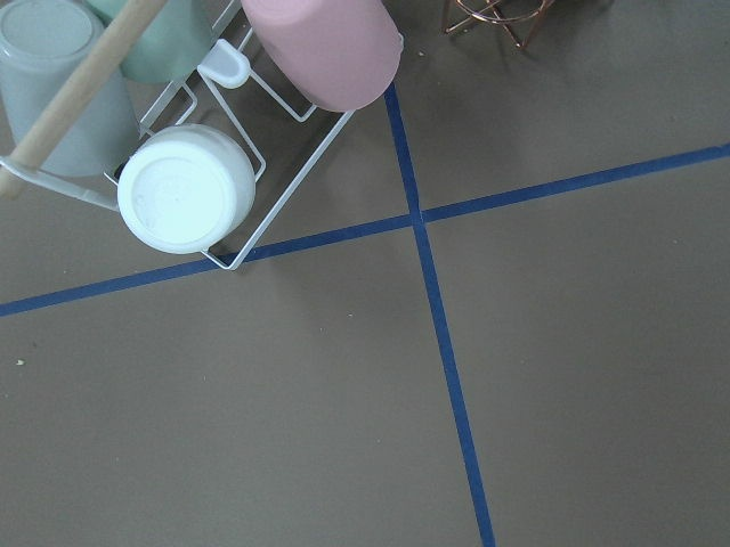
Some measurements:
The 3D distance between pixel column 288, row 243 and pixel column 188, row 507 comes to 22 cm.
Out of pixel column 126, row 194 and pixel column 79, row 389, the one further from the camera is pixel column 79, row 389.
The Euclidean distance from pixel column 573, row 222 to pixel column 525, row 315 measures 8 cm.
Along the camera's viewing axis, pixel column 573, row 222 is 40 cm out.
